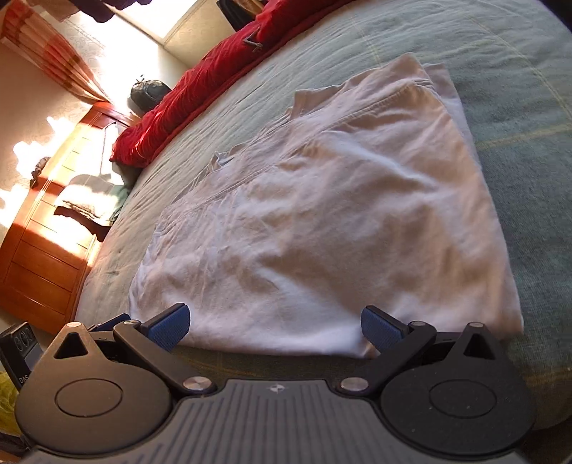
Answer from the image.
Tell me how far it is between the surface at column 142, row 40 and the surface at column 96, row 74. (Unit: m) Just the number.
0.83
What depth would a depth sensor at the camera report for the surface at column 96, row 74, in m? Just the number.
1.39
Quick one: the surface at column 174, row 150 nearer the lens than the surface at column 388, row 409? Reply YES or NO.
NO.
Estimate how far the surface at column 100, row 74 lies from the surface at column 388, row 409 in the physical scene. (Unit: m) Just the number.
2.40
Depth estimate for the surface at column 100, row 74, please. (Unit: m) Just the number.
1.42
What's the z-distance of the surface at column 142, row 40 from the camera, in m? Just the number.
1.80
